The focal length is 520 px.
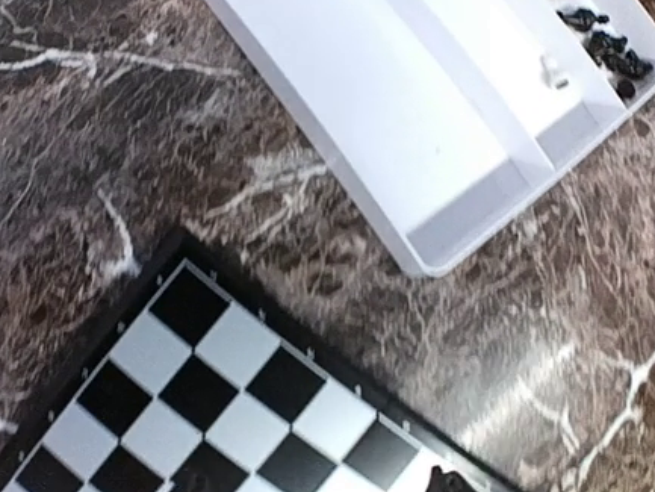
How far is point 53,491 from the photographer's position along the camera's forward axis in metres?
0.230

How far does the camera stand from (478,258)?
298mm

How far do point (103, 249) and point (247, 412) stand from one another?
0.118 meters

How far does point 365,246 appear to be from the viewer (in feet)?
0.949

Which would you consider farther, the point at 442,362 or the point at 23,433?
the point at 442,362

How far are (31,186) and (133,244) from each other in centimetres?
7.4

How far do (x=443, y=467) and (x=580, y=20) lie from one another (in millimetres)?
314

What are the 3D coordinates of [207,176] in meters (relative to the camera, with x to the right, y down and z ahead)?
(-0.066, -0.039, 0.282)

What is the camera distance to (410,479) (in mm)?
259

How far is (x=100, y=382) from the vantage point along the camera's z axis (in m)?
0.243

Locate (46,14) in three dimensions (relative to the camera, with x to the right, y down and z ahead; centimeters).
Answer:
(-18.3, -14.9, 28.0)

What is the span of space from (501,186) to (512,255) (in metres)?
0.042

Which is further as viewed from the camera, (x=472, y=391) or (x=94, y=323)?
(x=472, y=391)

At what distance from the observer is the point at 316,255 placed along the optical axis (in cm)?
28.5

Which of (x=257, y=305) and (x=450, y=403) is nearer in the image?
(x=257, y=305)

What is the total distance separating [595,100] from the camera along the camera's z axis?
0.310m

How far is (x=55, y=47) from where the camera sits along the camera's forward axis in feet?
0.913

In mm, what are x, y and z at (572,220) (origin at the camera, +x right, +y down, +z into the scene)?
(159, -15, 311)

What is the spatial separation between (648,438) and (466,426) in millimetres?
147

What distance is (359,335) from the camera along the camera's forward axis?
282 millimetres

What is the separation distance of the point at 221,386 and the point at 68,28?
238mm
